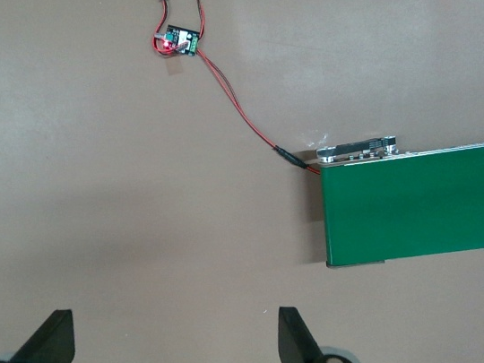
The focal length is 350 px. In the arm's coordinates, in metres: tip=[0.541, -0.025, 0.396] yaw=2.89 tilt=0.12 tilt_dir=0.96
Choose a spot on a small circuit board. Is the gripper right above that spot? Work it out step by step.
Small circuit board: pixel (176, 37)
Where the gripper would land: (204, 174)
Gap right in the image ~ -0.038 m
Gap up in the image ~ 0.208 m
Image right, in the arm's axes = (cos(yaw), sin(yaw)) = (cos(2.89), sin(2.89)) = (-0.969, 0.249)
Image up, in the arm's axes = (-sin(yaw), cos(yaw)) = (-0.249, -0.969)
Move = gap right * image right + gap up * image up = -0.038 * (-0.969, 0.249) + 0.208 * (-0.249, -0.969) = (-0.015, -0.211) m
Target = tip + move = (0.541, -0.025) + (-0.015, -0.211) = (0.526, -0.236) m
Distance to move = sqrt((-0.015)**2 + (-0.211)**2) = 0.212 m
Lined up (within 0.02 m)? 0.212 >= 0.02, so no
